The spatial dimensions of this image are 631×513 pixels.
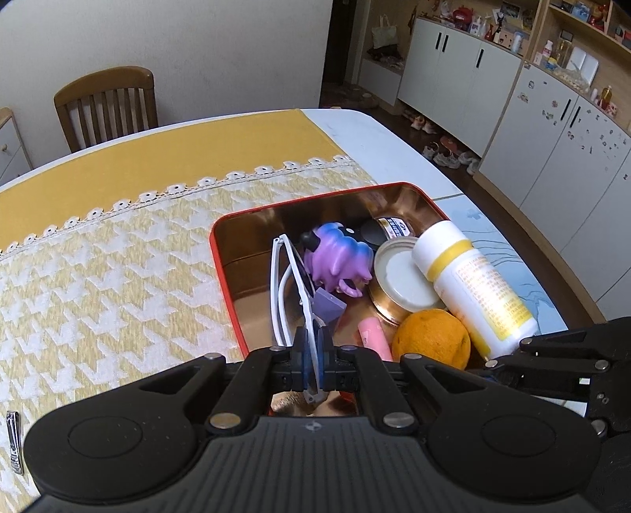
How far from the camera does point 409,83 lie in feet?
6.626

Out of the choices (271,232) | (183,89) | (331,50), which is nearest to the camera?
(271,232)

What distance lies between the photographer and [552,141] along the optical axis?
3.801 ft

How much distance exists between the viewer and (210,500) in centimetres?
3.6

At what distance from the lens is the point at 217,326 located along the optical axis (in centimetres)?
21.3

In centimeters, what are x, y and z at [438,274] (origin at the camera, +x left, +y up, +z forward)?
(-8.8, -0.8, 19.2)

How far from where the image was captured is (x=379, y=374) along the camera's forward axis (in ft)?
0.272

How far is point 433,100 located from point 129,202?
2291mm

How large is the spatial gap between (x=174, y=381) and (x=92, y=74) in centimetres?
108.1

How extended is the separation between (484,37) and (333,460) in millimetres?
2519

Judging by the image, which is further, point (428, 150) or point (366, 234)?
point (428, 150)

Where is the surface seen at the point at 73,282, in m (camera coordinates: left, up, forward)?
(0.228, -0.019, 0.215)

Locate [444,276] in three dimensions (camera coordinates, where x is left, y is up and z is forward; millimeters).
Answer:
(-90, -9, 186)

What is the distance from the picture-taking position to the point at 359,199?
0.804ft

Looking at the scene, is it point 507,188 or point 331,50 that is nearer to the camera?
point 507,188

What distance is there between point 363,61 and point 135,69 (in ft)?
8.200

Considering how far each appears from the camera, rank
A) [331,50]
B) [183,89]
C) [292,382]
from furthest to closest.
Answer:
[331,50], [183,89], [292,382]

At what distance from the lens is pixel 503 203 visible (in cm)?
165.1

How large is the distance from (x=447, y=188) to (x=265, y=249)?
0.280 meters

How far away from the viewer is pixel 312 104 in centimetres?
118.8

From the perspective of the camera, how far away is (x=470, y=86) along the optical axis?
5.009ft

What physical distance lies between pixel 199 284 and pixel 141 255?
0.071m

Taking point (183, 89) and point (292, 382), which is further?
point (183, 89)
